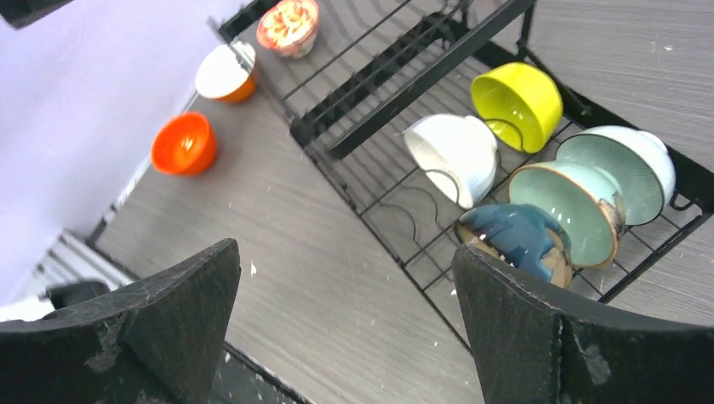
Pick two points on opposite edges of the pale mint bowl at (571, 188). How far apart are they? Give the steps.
Physical size ≈ 9.9 cm
Edges: (535, 163), (617, 246)
Size in the image = √((617 - 535)² + (246 - 163)²) = 117 px
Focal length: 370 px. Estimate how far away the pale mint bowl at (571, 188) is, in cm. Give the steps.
Depth = focal length · physical size / size in the image = 370 · 9.9 / 117 = 31.3 cm
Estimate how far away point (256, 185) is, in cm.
58.1
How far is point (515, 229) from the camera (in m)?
0.316
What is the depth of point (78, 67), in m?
0.599
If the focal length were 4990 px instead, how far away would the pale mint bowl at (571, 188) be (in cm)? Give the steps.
Depth = focal length · physical size / size in the image = 4990 · 9.9 / 117 = 422.2 cm
